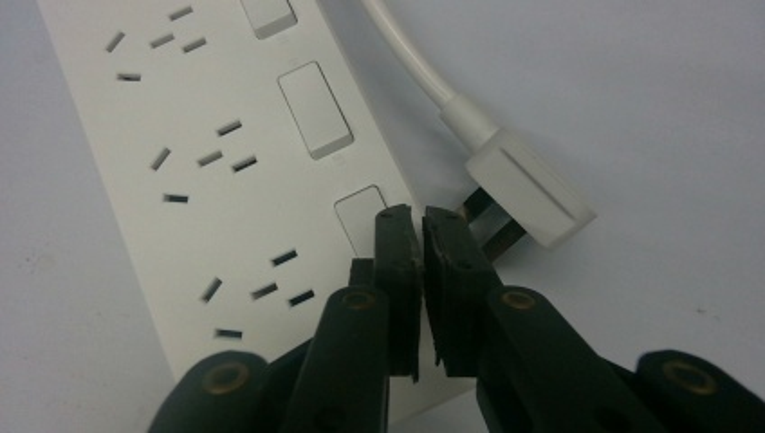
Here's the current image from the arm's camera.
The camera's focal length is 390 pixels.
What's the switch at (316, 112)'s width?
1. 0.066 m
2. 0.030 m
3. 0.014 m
3. 0.014 m
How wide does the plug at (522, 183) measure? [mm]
15 mm.
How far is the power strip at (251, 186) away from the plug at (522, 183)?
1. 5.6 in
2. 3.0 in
2. 3.0 in
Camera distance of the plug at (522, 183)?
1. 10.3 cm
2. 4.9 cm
1. 10.3 cm
